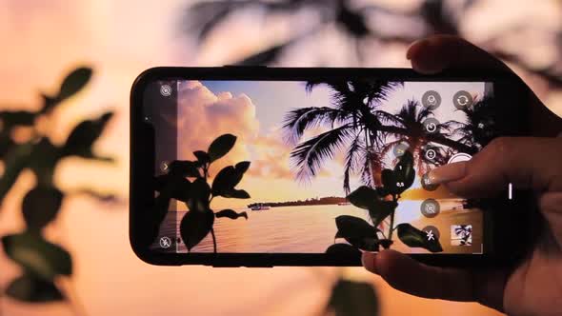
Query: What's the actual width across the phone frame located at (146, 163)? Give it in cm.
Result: Somewhere near 7.3 cm.
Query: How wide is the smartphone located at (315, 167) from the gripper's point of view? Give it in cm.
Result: 7.3 cm, roughly.
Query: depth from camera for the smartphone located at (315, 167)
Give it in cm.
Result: 28.2 cm or so.
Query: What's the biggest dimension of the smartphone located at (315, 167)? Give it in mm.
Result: About 149 mm, I think.
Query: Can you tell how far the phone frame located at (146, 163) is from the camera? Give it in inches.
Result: 11.0 in from the camera.
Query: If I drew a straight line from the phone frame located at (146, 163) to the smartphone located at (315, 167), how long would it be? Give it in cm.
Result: It comes to 6.4 cm.
